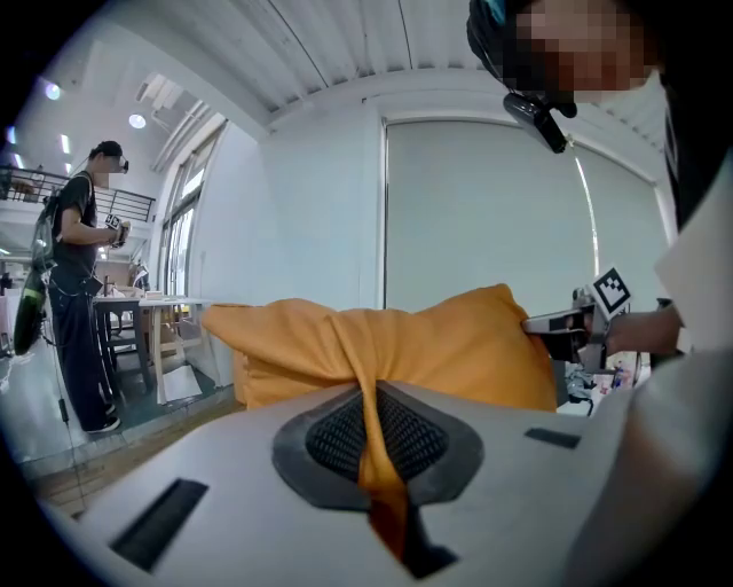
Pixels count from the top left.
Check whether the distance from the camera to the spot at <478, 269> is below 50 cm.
No.
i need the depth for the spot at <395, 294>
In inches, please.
43.5 in.
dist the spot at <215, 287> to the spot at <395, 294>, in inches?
68.1 in.
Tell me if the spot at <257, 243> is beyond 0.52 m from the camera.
Yes.
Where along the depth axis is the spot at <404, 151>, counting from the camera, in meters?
1.092 m.
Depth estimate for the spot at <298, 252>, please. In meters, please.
1.107 m.
